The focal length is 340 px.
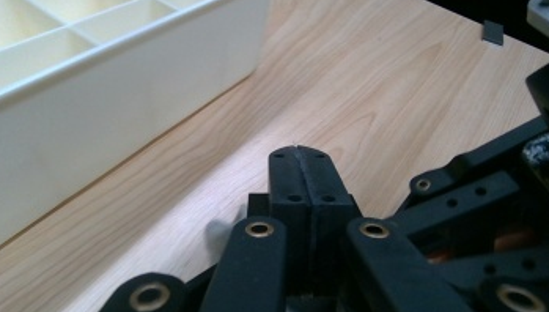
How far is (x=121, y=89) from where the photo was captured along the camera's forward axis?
15.1cm

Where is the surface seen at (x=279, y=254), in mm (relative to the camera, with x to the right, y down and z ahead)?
(1, 18, 64)

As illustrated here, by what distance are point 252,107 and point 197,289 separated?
0.598 ft

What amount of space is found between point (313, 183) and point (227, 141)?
0.130 meters

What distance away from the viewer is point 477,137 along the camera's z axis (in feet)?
0.831

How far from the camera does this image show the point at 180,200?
18.1 cm

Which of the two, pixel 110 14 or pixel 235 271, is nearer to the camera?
pixel 235 271

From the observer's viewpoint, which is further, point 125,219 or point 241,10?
point 241,10

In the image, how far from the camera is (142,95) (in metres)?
0.165

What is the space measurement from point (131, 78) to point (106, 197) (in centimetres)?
6.6

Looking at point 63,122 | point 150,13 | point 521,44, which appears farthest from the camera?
point 521,44

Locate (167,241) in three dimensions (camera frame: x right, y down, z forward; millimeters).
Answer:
(-53, 42, 166)

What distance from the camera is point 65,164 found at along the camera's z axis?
0.149m

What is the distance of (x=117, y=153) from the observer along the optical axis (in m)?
0.176

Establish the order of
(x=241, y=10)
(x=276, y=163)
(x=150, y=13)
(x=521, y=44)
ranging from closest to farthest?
(x=276, y=163), (x=241, y=10), (x=150, y=13), (x=521, y=44)

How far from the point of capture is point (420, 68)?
0.301 metres

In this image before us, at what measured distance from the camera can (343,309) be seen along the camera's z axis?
0.074m

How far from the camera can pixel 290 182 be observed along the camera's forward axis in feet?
0.298

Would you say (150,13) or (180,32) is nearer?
(180,32)

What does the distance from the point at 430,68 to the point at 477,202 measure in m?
0.217

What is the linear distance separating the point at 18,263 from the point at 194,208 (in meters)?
0.081

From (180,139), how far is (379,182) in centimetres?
12.5

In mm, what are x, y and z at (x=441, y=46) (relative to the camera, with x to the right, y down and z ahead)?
(160, -105, 332)
